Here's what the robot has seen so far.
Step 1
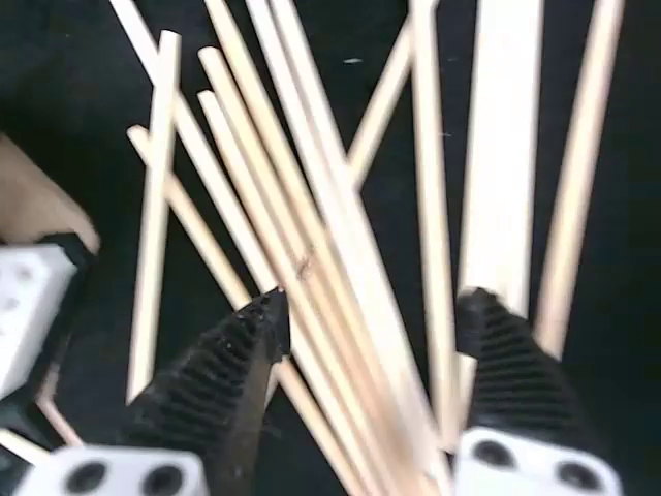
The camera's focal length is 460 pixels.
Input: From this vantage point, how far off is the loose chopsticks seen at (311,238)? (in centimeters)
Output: 15.5 cm.
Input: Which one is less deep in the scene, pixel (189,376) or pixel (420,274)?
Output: Pixel (189,376).
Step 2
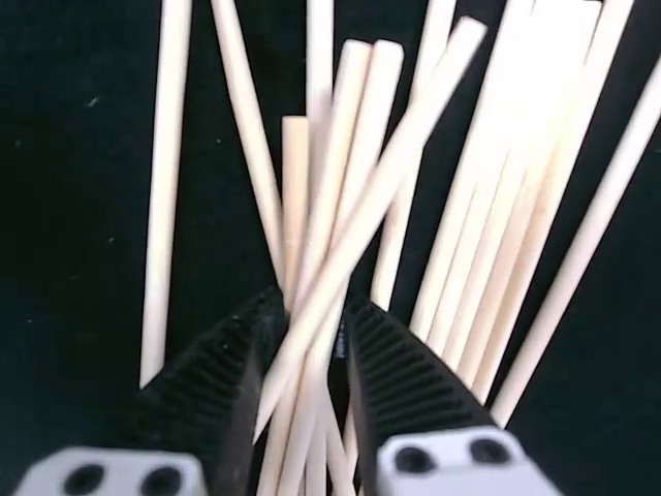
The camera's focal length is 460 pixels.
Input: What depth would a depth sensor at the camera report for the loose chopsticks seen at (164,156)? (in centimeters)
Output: 11.2 cm.
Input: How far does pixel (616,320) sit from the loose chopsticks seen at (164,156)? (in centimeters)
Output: 12.8 cm.
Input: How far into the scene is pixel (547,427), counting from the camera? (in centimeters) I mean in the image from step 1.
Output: 8.1 cm.
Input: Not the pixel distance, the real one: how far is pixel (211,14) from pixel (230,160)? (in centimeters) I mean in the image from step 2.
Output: 3.3 cm.
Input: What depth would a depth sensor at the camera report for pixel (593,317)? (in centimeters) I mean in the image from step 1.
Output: 16.1 cm.
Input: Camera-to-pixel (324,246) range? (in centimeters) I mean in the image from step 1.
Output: 15.5 cm.
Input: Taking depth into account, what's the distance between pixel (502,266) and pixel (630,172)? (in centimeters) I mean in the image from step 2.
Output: 3.9 cm.
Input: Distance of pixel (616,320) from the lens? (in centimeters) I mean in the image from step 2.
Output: 13.1 cm.
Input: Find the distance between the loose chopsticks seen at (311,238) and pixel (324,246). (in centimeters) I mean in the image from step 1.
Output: 0.5 cm.
